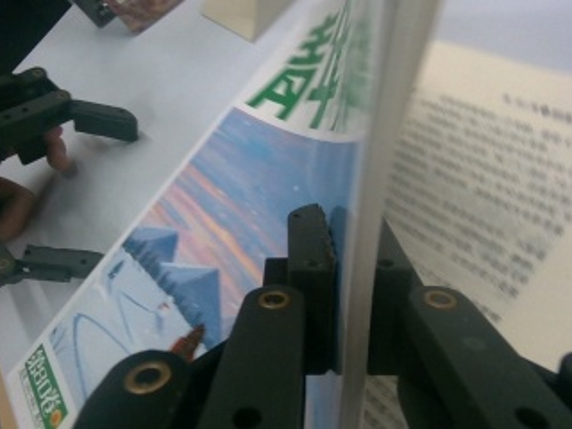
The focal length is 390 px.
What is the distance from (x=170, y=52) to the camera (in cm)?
30.4

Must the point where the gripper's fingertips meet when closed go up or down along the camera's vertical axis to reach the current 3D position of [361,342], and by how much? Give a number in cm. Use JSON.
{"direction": "down", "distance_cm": 1.9}

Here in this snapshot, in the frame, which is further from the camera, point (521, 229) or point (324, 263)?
point (521, 229)

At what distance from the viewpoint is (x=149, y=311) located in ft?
0.64

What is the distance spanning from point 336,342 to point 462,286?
81 mm

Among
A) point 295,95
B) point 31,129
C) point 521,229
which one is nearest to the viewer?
point 521,229

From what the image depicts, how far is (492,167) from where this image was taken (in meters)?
0.15

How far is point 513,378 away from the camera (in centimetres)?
5.0

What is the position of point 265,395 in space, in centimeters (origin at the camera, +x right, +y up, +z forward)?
(-0.3, -2.3, 5.0)

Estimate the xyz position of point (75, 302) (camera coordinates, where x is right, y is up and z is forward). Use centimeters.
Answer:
(-11.8, -5.0, 22.1)

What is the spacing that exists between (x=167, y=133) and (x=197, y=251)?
10.2 centimetres

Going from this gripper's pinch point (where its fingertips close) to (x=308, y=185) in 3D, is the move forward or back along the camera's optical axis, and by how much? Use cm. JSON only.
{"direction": "forward", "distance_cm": 7.5}

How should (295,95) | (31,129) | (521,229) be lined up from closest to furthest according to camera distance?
(521,229), (295,95), (31,129)

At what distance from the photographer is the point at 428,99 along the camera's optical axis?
0.18 metres

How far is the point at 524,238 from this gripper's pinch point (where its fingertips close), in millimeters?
78

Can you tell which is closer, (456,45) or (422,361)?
(422,361)

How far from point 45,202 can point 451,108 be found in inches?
11.37

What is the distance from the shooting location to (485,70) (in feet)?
0.56

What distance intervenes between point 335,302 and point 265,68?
0.19 metres

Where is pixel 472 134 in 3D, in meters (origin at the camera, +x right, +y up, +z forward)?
(0.079, 0.034, 0.161)

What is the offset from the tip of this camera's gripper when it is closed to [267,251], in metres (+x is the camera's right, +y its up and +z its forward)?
(-0.021, -0.011, 0.069)

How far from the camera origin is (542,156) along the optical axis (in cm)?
14.5

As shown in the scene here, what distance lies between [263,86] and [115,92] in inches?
6.05

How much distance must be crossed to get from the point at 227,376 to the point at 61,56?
0.45 meters

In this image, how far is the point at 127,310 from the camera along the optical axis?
20.3 centimetres

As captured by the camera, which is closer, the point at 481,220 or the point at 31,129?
the point at 481,220

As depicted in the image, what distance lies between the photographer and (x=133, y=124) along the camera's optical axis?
258 millimetres
